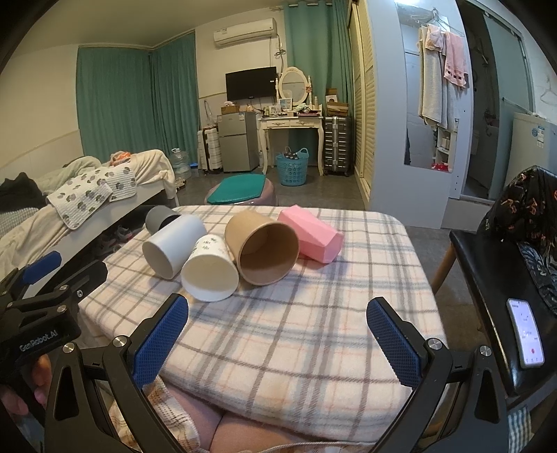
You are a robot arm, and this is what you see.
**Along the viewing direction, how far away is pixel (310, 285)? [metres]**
around 0.278 metres

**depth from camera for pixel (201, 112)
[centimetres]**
around 278.3 centimetres

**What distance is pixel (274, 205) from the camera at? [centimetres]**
around 78.8 centimetres

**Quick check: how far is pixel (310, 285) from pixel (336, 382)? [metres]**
around 0.137 metres

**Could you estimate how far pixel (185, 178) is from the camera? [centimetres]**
around 271.4 centimetres

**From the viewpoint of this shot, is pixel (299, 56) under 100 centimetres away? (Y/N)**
N

